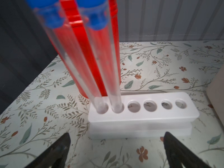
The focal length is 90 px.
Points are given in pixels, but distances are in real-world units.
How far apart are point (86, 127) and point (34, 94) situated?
16.3 cm

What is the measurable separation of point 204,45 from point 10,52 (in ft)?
1.84

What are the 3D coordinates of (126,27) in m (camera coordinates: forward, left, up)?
(0.367, -0.056, 0.208)

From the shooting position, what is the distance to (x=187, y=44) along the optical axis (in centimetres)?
30.4

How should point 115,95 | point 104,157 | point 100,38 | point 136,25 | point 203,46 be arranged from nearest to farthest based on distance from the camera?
point 100,38 → point 115,95 → point 104,157 → point 203,46 → point 136,25

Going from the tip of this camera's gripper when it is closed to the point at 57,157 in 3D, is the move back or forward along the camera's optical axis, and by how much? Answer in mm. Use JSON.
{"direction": "back", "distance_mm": 17}

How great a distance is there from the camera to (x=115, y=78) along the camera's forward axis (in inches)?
3.17

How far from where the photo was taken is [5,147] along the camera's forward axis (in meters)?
0.16

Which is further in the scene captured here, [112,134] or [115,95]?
[112,134]

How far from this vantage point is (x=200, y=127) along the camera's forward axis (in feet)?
0.47

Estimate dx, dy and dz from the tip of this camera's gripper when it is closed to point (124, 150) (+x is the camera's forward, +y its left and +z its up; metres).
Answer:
(0.043, -0.014, -0.041)

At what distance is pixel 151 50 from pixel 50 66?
0.33 meters

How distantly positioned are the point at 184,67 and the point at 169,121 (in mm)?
185

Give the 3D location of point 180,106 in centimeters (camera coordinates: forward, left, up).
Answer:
(12.4, -9.5, -2.9)

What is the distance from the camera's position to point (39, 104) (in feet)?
0.69

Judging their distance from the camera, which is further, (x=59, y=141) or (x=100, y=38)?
(x=59, y=141)

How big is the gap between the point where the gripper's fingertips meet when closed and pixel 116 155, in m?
0.06

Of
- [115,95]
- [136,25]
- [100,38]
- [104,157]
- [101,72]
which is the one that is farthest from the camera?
[136,25]

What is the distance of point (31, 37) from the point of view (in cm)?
30.3

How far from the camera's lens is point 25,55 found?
0.29m

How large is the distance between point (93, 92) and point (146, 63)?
0.687ft

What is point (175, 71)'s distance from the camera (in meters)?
0.23

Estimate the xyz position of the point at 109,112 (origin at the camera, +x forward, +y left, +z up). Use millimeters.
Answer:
(126, 3, -35)

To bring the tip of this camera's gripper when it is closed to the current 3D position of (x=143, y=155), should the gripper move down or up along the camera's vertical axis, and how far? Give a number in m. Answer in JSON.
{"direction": "down", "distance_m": 0.043}

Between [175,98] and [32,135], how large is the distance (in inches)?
9.39

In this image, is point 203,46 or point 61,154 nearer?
point 61,154

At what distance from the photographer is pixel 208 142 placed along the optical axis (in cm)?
12.9
